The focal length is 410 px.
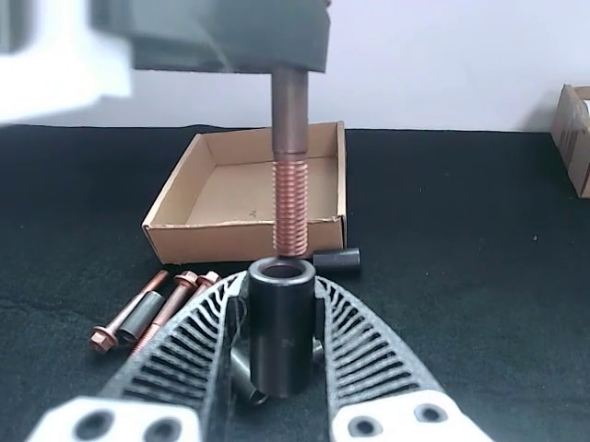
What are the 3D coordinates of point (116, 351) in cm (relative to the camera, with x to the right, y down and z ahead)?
(-12.7, 8.7, 28.0)

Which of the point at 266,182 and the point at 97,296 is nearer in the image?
the point at 97,296

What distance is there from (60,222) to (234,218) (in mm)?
180

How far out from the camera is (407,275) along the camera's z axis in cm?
29.9

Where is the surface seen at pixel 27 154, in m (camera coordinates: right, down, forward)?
(-0.368, -0.089, 0.551)

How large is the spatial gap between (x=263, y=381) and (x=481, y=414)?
147 millimetres

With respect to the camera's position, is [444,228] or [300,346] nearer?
[300,346]

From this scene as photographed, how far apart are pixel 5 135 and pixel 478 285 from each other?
67.1 centimetres

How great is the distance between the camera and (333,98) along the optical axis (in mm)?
475

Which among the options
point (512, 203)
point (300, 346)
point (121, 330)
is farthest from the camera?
point (512, 203)

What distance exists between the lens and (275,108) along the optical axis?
0.116 meters

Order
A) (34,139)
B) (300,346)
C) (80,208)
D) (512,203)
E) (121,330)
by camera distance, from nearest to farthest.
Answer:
1. (300,346)
2. (121,330)
3. (512,203)
4. (80,208)
5. (34,139)

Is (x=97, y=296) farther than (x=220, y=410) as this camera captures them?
Yes

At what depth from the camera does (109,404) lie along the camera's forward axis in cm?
7.6

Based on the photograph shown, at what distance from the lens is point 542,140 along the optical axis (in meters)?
0.418

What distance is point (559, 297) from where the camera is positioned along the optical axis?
26.8 cm

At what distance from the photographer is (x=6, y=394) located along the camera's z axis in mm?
264

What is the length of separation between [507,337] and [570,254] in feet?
0.301

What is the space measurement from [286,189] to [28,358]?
0.269 meters

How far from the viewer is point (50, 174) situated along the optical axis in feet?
1.625

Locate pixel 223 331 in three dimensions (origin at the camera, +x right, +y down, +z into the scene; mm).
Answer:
(-21, 28, 107)

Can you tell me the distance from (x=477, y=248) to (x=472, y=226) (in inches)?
0.96

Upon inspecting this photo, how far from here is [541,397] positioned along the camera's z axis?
0.726 feet
